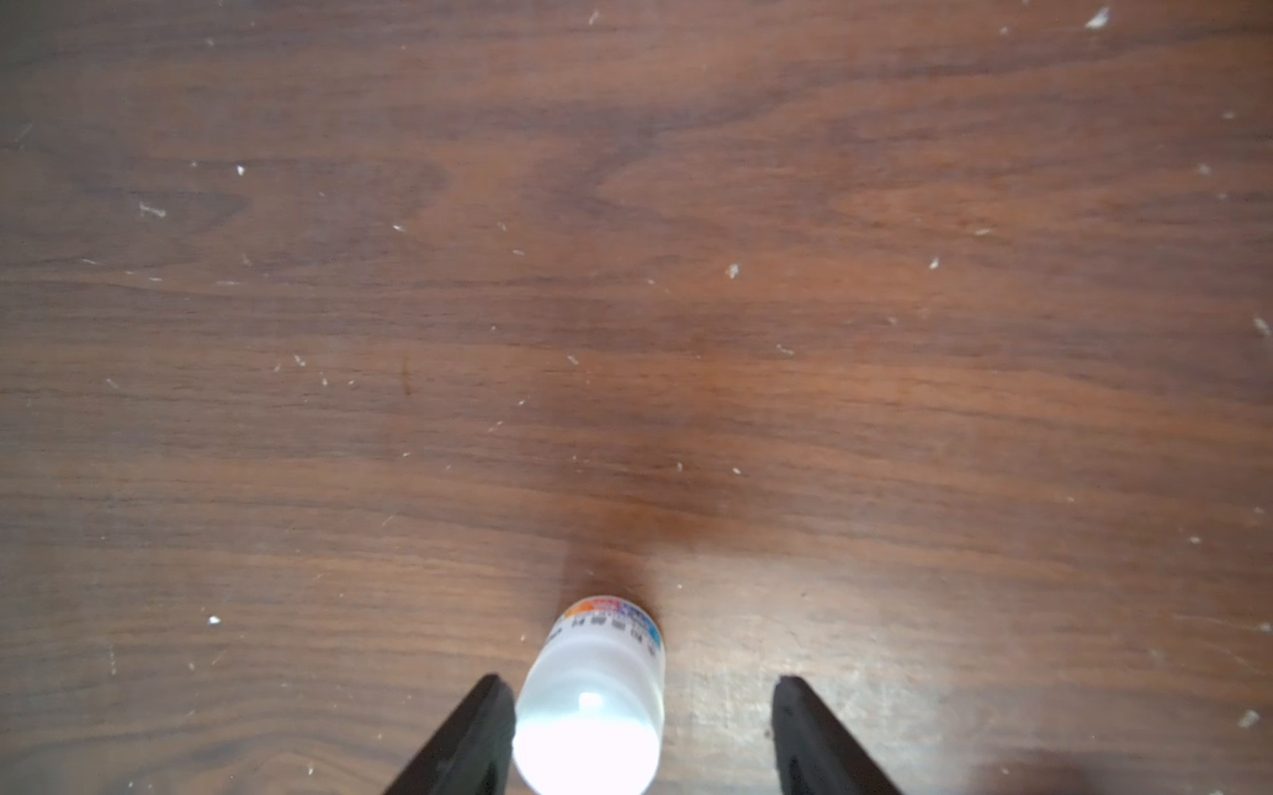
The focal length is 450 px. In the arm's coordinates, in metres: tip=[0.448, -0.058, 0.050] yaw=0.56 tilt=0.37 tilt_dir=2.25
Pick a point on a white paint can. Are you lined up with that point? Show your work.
White paint can: pixel (591, 694)
Where the gripper would land: (641, 619)
Error right in the image ≈ -0.011 m
Error up in the image ≈ -0.006 m
Image right, in the arm's axes = (cos(yaw), sin(yaw)) = (cos(0.56), sin(0.56)) = (0.847, 0.531)
Image up, in the arm's axes = (-sin(yaw), cos(yaw)) = (-0.531, 0.847)
Move = error right · image right + error up · image up = -0.011 · (0.847, 0.531) + (-0.006) · (-0.531, 0.847) = (-0.006, -0.011) m
Target = tip + move = (0.448, -0.058) + (-0.006, -0.011) = (0.442, -0.069) m
Length of the move = √((-0.006)² + (-0.011)²) = 0.013 m
Lined up (within 0.02 m)? 0.013 < 0.02, so yes
